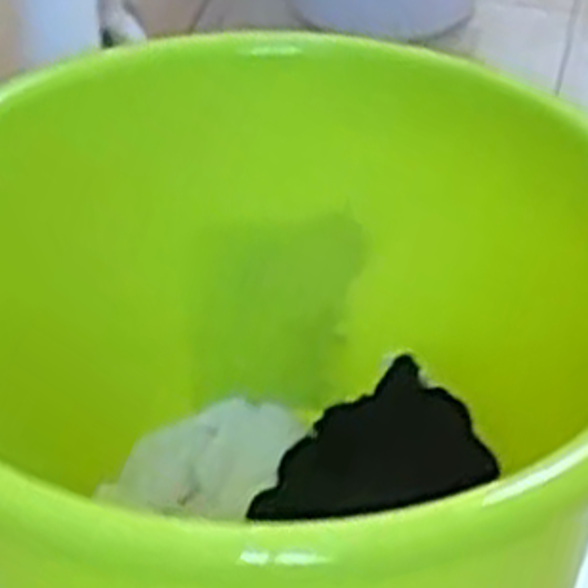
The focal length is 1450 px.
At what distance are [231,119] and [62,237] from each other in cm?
11.1

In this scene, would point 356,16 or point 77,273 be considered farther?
point 356,16

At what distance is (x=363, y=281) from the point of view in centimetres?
70.0

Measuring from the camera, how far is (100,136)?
26.06 inches

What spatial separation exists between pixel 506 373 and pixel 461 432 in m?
0.04

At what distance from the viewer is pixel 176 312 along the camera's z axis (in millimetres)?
730

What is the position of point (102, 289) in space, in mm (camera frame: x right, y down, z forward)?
(-95, -2, 720)

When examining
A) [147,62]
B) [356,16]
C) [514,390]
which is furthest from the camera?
[356,16]

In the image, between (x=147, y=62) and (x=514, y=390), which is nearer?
(x=147, y=62)

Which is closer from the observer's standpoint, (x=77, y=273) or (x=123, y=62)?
(x=123, y=62)

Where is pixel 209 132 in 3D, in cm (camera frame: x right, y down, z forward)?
(-3.9, -7.3, 65.9)

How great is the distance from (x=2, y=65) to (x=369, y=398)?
28.1cm

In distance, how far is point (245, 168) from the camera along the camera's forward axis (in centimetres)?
67.3

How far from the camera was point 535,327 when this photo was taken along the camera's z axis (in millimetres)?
665

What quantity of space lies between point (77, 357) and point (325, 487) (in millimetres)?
142

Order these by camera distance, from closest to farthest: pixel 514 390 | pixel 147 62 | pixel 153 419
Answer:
pixel 147 62, pixel 514 390, pixel 153 419

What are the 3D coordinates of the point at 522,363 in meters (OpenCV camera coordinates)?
(0.108, 0.033, 0.681)

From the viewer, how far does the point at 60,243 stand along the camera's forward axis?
70.2 cm

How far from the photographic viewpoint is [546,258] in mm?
633

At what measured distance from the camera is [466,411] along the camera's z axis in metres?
0.71

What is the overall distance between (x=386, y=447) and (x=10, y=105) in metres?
0.25

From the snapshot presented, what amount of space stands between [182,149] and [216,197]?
3.3 centimetres

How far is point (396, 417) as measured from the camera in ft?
2.38
